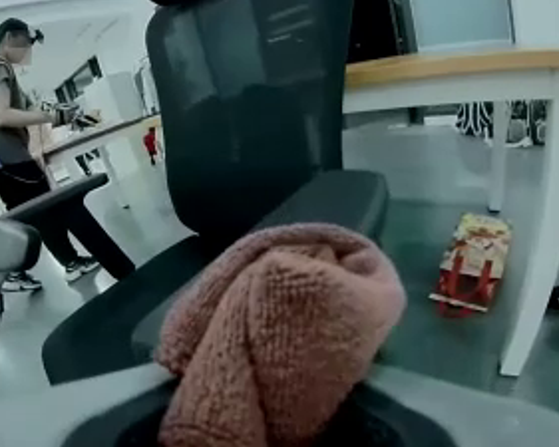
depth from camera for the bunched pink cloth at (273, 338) About 7.8 cm.
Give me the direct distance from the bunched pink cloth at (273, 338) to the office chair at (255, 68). About 49.1 cm.
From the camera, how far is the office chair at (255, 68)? About 47.0 cm.
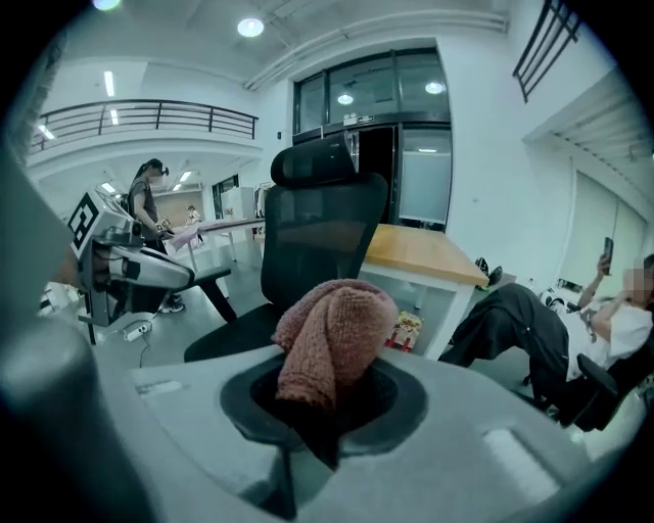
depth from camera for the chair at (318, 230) About 49.9 cm.
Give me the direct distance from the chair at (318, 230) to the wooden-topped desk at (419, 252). About 38.0 cm.
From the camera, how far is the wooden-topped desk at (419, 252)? About 52.9 cm.
